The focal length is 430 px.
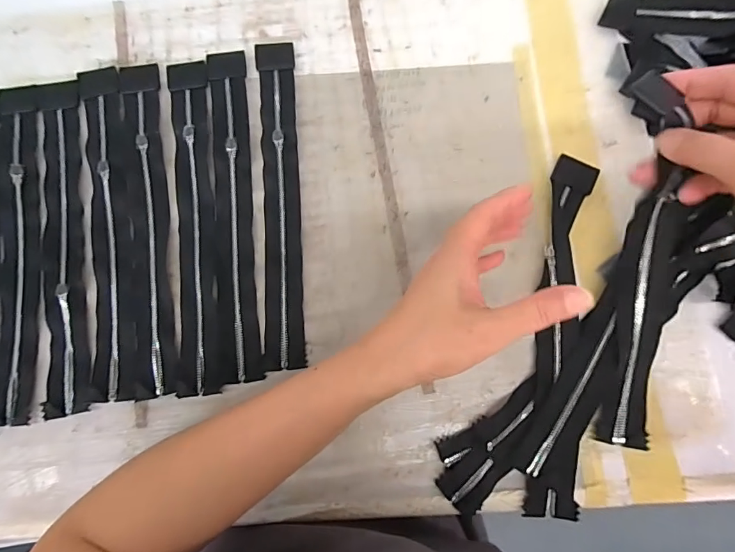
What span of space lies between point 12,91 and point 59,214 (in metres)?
0.126

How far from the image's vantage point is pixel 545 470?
1.083ft

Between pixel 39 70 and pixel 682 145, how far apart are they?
504 millimetres

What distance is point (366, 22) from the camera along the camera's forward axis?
1.336 ft

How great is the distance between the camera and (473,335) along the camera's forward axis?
237mm

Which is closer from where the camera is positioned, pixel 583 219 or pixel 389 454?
pixel 389 454

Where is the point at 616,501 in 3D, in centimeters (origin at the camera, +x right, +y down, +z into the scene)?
(18.6, 17.0, 34.2)

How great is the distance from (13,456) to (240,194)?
0.882ft

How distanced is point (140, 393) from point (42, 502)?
0.347ft

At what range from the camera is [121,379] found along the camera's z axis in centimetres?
32.9

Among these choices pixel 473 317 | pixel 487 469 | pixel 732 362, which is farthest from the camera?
pixel 732 362

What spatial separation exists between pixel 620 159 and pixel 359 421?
0.314 meters

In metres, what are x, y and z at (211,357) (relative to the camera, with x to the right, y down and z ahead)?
(-0.126, 0.065, 0.338)

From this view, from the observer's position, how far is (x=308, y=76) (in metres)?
0.393

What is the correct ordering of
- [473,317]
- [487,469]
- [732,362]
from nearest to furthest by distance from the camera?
[473,317] → [487,469] → [732,362]

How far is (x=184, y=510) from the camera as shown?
0.767 ft

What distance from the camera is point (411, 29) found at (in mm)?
409

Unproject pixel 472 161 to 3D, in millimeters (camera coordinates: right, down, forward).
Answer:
(90, -100, 387)

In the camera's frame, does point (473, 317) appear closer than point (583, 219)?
Yes

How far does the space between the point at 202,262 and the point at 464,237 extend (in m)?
0.217

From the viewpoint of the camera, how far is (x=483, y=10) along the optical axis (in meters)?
0.414

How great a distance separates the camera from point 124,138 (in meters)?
0.364
